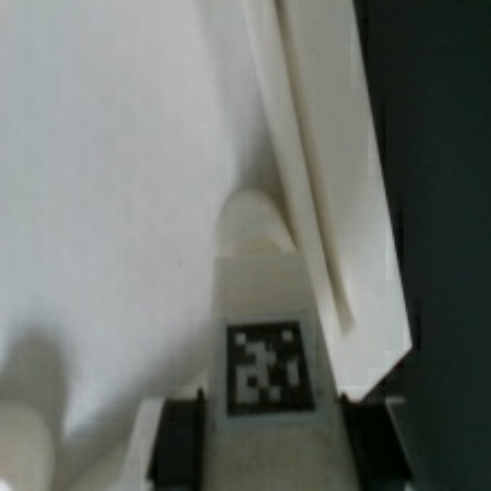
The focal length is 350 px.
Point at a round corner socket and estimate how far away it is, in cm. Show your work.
Position in the image: (259, 215)
Edge pixels: (218, 224), (282, 221)
Size in the image = √((282 - 218)² + (224 - 221)²) = 64 px
True size ≈ 2.6 cm
Distance = focal length × true size / size in the image = 350 × 2.6 / 64 = 14.2 cm
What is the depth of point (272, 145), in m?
0.140
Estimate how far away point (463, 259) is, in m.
0.172
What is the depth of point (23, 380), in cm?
14.5
